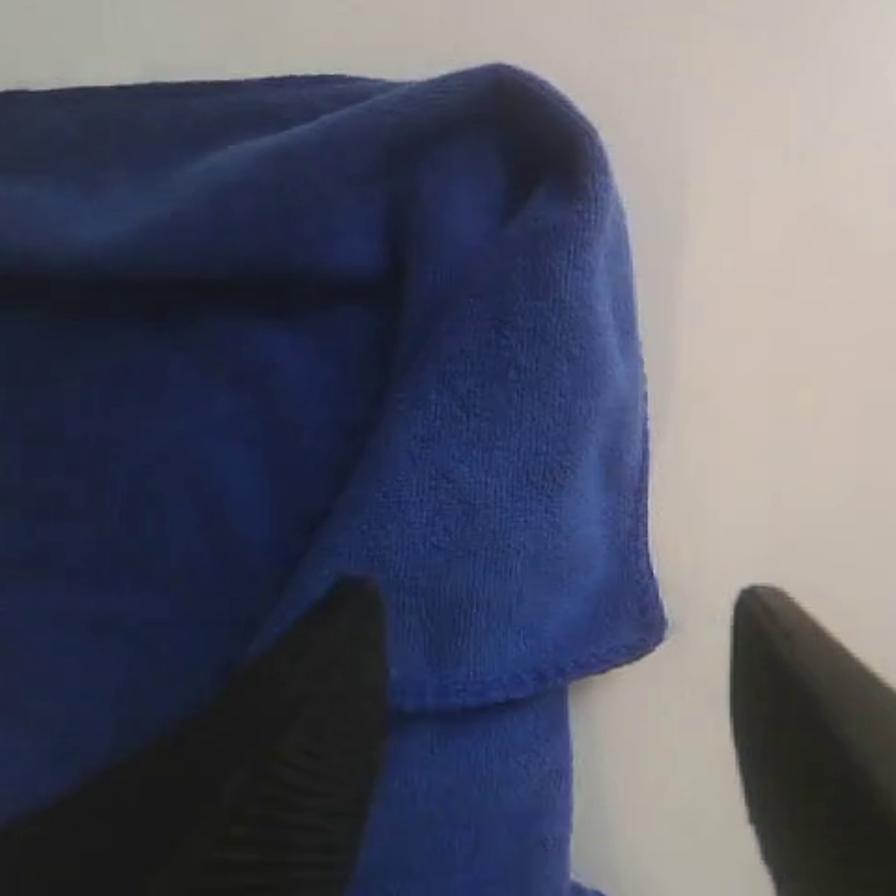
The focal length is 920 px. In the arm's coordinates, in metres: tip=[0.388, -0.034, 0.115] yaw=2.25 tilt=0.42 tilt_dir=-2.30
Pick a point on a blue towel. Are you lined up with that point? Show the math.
Blue towel: pixel (299, 331)
Going straight down, the gripper lands at: (568, 586)
Offset right in the picture ≈ -0.063 m
Offset up in the picture ≈ 0.054 m
Picture right, in the arm's axes = (cos(yaw), sin(yaw)) = (cos(2.25), sin(2.25)) = (-0.628, 0.778)
Picture up, in the arm's axes = (-sin(yaw), cos(yaw)) = (-0.778, -0.628)
Move = offset right × picture right + offset up × picture up = -0.063 × (-0.628, 0.778) + 0.054 × (-0.778, -0.628) = (-0.002, -0.083) m
Goal = tip + move = (0.388, -0.034) + (-0.002, -0.083) = (0.386, -0.117) m
Length of the move = √((-0.002)² + (-0.083)²) = 0.083 m
Lined up (within 0.02 m)? 0.083 ≥ 0.02, so no
